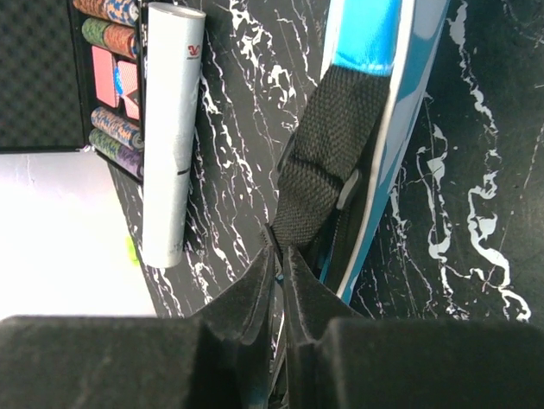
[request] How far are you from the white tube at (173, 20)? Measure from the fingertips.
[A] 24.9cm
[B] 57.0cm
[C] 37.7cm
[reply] C
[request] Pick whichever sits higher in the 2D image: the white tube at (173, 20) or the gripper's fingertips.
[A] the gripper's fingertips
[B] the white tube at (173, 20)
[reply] B
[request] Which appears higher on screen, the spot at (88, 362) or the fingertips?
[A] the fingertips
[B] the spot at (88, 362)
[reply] A
